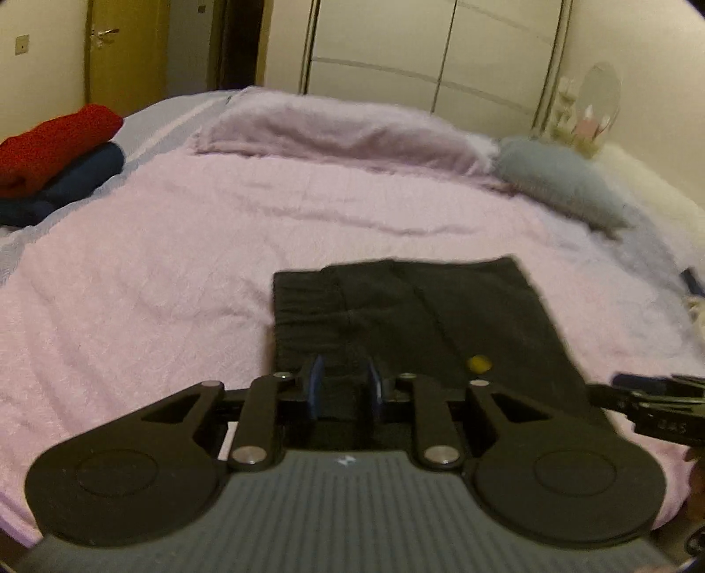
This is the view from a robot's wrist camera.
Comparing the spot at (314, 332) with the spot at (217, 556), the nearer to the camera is the spot at (217, 556).
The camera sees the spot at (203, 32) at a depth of 1932 mm.
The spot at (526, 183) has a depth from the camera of 724 mm.
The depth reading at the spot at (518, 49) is 1576 mm.
